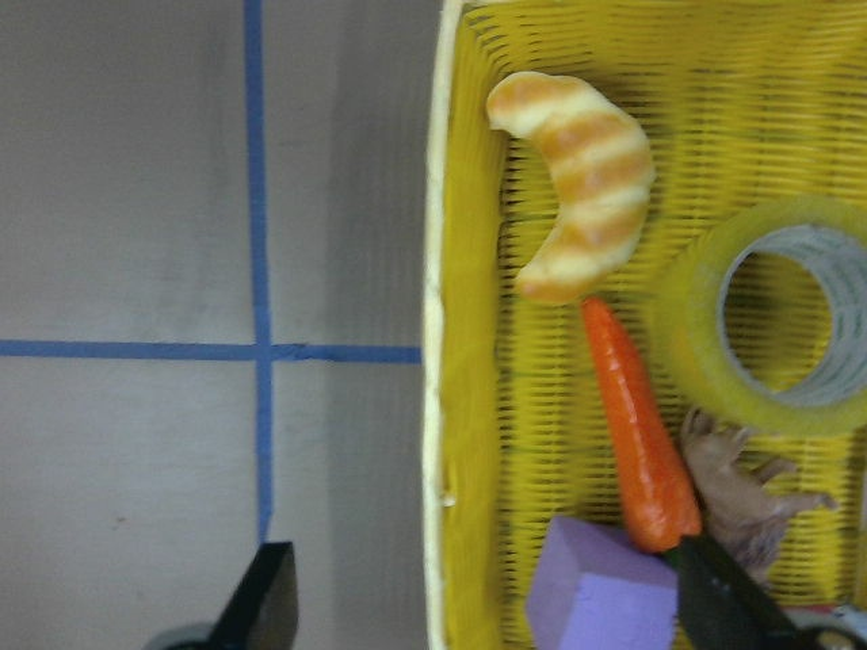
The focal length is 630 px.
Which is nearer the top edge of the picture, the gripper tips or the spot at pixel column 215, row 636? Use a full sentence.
The gripper tips are nearer the top of the picture than the spot at pixel column 215, row 636.
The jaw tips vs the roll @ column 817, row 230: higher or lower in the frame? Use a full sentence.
In the frame, the jaw tips appear lower than the roll @ column 817, row 230.
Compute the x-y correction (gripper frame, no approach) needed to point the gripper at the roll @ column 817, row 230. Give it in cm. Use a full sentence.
In the gripper's own frame, pointing the fingers straight at the roll @ column 817, row 230 calls for a shift of 16.5 cm right and 8.8 cm up.
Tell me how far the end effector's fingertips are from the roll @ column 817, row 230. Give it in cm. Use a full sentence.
Right now, the roll @ column 817, row 230 is 23.6 cm from the gripper tips.
